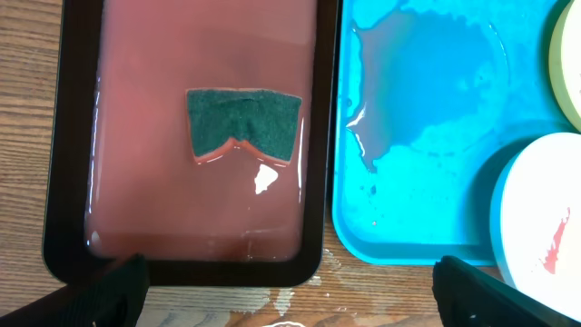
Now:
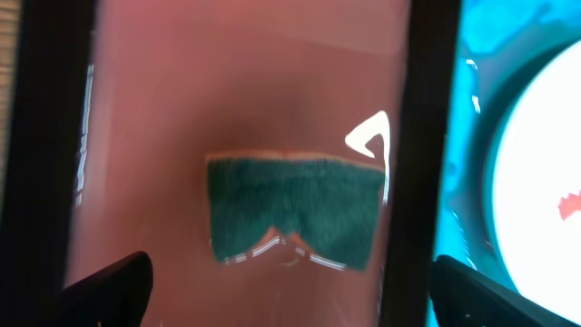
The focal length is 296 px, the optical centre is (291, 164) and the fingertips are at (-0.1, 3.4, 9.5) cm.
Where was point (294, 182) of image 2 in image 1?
[243, 102]
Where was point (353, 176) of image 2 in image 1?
[280, 100]
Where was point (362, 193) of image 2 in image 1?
[286, 109]
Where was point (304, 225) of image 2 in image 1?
[249, 128]
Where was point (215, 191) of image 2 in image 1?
[193, 109]
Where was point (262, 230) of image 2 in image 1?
[224, 133]
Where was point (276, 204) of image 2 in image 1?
[232, 115]
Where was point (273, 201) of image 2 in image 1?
[230, 113]
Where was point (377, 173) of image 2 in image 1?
[295, 98]
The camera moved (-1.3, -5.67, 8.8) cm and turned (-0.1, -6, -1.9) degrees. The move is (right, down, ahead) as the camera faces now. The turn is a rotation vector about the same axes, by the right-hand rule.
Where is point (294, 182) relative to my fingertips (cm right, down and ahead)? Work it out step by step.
Match in image 1: (243, 102)
Lens distortion: small
Without the rotation = (243, 102) rotated by (0.1, 6, 1.9) degrees = (276, 101)
Parallax in y = 101 - 182 = -81 px
Pixels from centre = 101 - 164 = -63 px
Depth = (focal length * move down - pixels from centre * move ahead) / parallax = (296 * (-5.67) - (-63) * 8.8) / (-81) = (-1678.32 - (-554.4)) / (-81) = -1123.92 / (-81) = 13.9 cm
Right of the camera = (x - centre x) * depth / focal length = (294 - 291) * 13.9 / 296 = 0.1 cm
Down from the camera = (y - centre y) * depth / focal length = (182 - 164) * 13.9 / 296 = 0.8 cm
From the fingertips = (right, down, depth) - fingertips = (0.1, 0.8, 13.9) - (-0.1, 3.4, 9.5) = (0.2, -2.6, 4.4) cm
Between the fingers? no
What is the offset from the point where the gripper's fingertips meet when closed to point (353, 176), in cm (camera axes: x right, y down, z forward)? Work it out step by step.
Match in image 1: (280, 100)
Lens distortion: small
Without the rotation = (280, 100) rotated by (0.1, 6, 1.9) degrees = (313, 100)
Parallax in y = 100 - 176 = -76 px
Pixels from centre = 100 - 164 = -64 px
Depth = (focal length * move down - pixels from centre * move ahead) / parallax = (296 * (-5.67) - (-64) * 8.8) / (-76) = (-1678.32 - (-563.2)) / (-76) = -1115.12 / (-76) = 14.7 cm
Right of the camera = (x - centre x) * depth / focal length = (353 - 291) * 14.7 / 296 = 3.1 cm
Down from the camera = (y - centre y) * depth / focal length = (176 - 164) * 14.7 / 296 = 0.6 cm
From the fingertips = (right, down, depth) - fingertips = (3.1, 0.6, 14.7) - (-0.1, 3.4, 9.5) = (3.2, -2.8, 5.2) cm
Between the fingers? no
